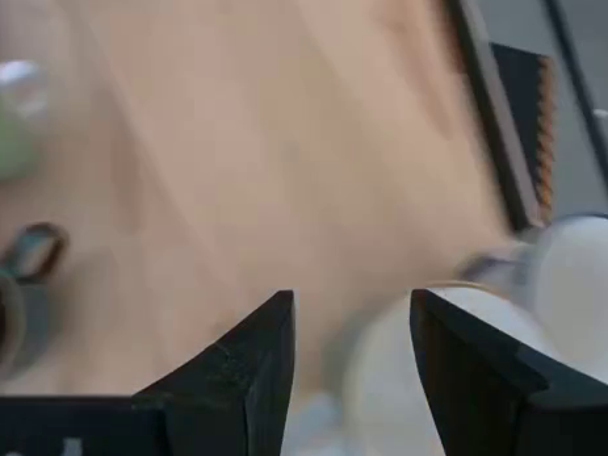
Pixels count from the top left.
Along the camera's viewing axis, point [218, 172] is 29 cm out.
The distance of point [72, 101] from the white mug near [596, 302] is about 47 cm.
The white mug near [596, 302] sits 21 cm from the camera.
Between point [105, 360] and point [528, 111], the lens is nearest to point [105, 360].
